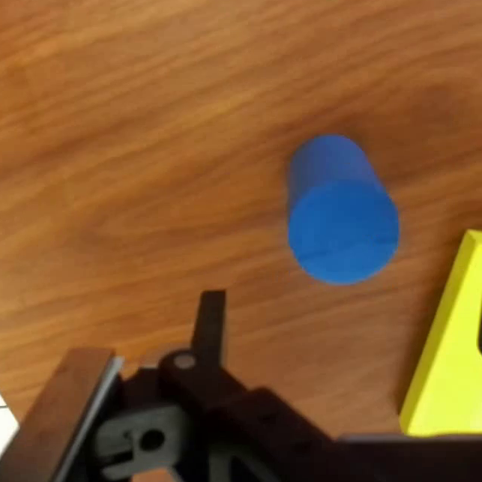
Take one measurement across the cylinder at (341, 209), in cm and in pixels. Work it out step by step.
Actual span ≈ 3.4 cm
Endpoints: (287, 210), (396, 209)
Span in the image = √((396 − 287)² + (210 − 209)²) = 109 px
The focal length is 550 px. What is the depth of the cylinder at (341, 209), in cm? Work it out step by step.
Depth = focal length × actual span ÷ span in the image = 550 × 3.4 ÷ 109 = 17.2 cm
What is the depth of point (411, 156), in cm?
21.4
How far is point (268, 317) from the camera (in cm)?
24.2
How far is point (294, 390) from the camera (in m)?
0.257
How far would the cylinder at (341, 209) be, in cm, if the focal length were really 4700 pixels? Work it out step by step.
Depth = focal length × actual span ÷ span in the image = 4700 × 3.4 ÷ 109 = 146.6 cm
